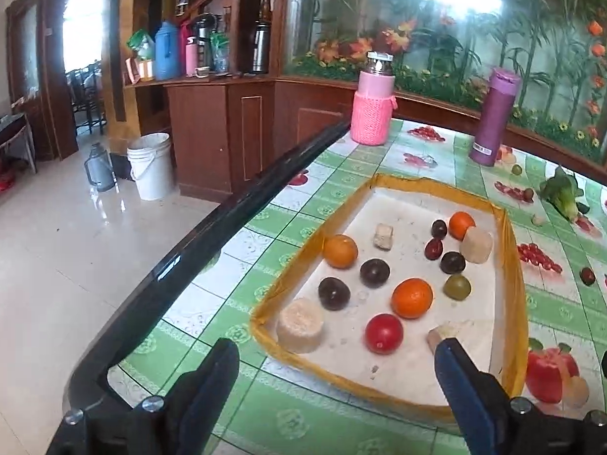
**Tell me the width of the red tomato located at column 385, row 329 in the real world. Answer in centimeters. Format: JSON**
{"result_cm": 2.9}

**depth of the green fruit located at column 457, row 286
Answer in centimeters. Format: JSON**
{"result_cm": 27.1}

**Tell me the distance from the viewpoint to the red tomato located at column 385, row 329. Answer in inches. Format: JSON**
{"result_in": 8.5}

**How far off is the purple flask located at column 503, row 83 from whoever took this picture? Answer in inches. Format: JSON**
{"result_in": 18.4}

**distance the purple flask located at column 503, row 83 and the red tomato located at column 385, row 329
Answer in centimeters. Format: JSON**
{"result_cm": 56.5}

